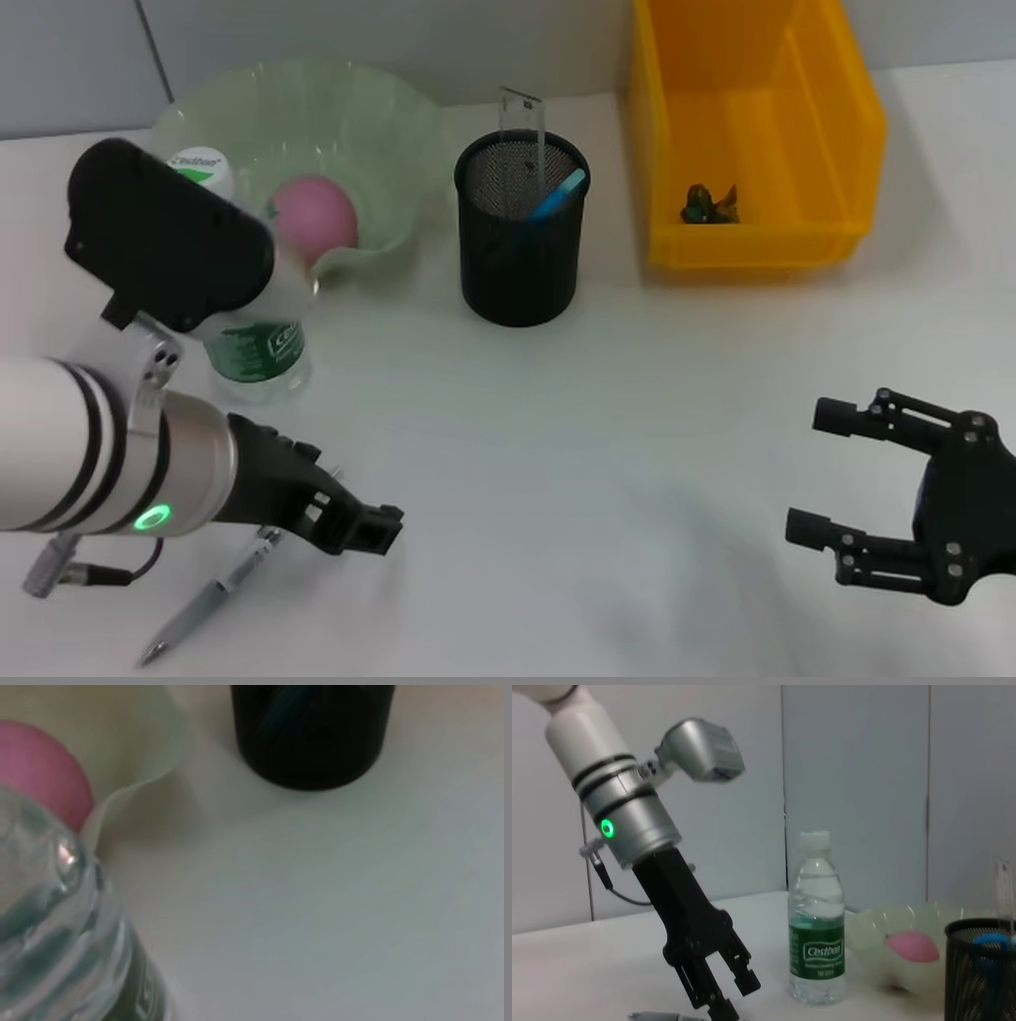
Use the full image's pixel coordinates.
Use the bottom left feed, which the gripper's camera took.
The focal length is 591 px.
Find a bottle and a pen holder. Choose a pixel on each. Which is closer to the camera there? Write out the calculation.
Bottle: pixel (59, 989), depth ≈ 14.9 cm
Pen holder: pixel (311, 707), depth ≈ 26.3 cm
Compare the depths: 14.9 < 26.3
Answer: bottle
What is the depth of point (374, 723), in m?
0.278
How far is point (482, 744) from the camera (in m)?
0.323
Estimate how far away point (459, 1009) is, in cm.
24.9
